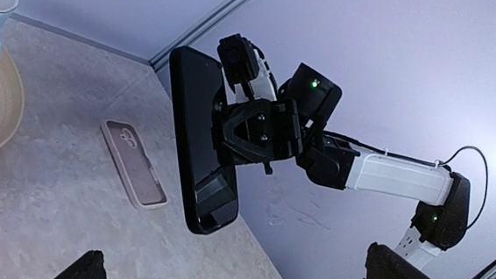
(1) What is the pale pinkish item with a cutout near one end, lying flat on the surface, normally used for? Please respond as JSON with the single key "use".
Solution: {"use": "protecting a mobile phone"}
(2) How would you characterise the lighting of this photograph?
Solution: The lighting is rather dim, with a cool, bluish-purple cast.
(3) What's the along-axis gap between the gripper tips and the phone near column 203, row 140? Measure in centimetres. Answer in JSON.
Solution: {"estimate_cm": 15.0}
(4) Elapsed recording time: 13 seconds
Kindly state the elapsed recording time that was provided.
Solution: 13 seconds
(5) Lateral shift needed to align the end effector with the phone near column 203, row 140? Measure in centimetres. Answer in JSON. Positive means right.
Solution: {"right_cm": -2.3}
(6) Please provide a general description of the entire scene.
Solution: A white and black robotic arm extends from the right, with a dark, rounded rectangular object at its end. Beneath it is a mottled grey surface on which a pale pinkish phone case lies, and a plain pale wall is visible behind. Part of a round, light-coloured object appears at the left edge.
